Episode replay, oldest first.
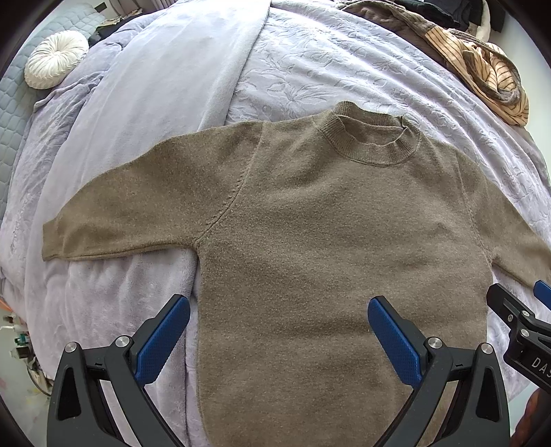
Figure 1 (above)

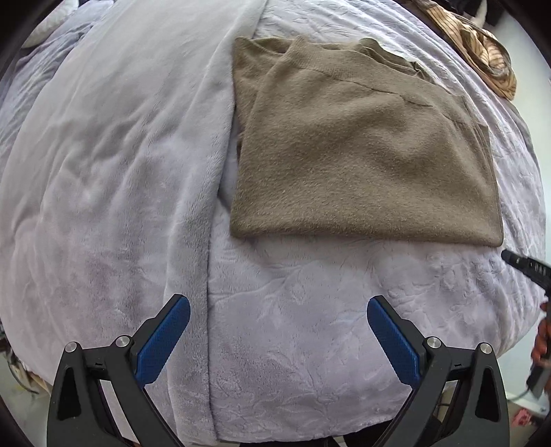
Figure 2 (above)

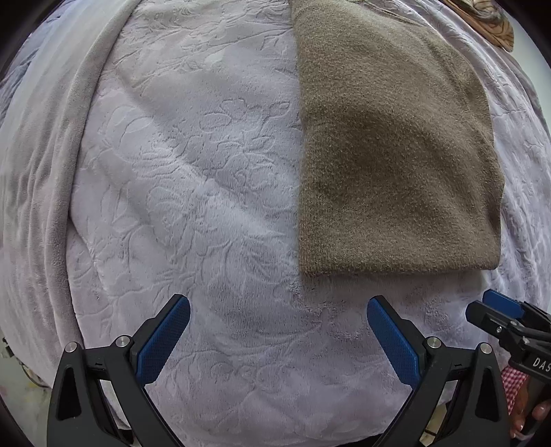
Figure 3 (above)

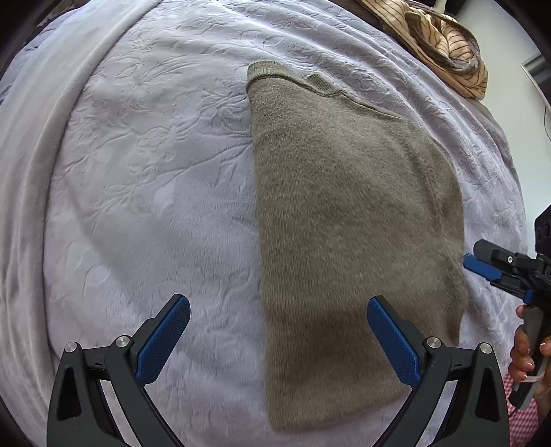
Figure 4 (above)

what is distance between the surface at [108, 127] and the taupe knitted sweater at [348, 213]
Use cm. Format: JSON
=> {"answer_cm": 18.1}
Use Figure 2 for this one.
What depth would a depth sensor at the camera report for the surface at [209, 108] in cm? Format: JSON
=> {"answer_cm": 19.6}
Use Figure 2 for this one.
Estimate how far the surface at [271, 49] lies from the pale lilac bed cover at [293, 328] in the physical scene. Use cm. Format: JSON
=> {"answer_cm": 33.5}
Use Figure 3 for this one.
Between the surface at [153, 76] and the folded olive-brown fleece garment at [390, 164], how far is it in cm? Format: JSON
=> {"answer_cm": 34.9}
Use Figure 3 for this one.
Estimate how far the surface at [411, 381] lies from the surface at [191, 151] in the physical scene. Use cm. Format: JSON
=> {"answer_cm": 27.2}
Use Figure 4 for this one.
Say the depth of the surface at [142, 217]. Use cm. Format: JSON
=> {"answer_cm": 10.8}
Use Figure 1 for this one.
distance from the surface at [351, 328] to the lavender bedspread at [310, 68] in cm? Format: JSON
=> {"answer_cm": 37.3}
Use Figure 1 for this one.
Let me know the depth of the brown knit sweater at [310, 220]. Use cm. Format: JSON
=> {"answer_cm": 21.8}
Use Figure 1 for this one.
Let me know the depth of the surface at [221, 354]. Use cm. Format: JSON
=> {"answer_cm": 18.6}
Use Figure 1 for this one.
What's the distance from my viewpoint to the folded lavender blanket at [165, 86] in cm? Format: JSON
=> {"answer_cm": 28.7}
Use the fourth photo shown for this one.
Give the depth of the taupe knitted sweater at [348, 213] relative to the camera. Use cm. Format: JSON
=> {"answer_cm": 11.1}
